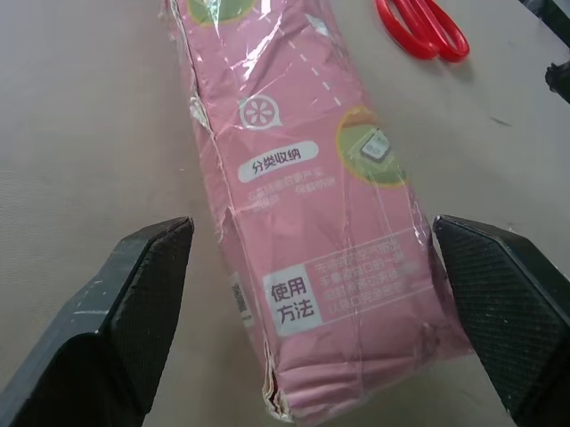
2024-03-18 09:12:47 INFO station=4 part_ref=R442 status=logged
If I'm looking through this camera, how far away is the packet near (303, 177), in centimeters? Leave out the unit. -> 9.4
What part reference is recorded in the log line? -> The recorded part reference is R442.
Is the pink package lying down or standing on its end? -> It is lying down on the surface.
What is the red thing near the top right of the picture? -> It looks like the looped red handles of a pair of scissors.
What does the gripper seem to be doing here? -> It seems to be picking up or handling a pink wrapped package on a table.
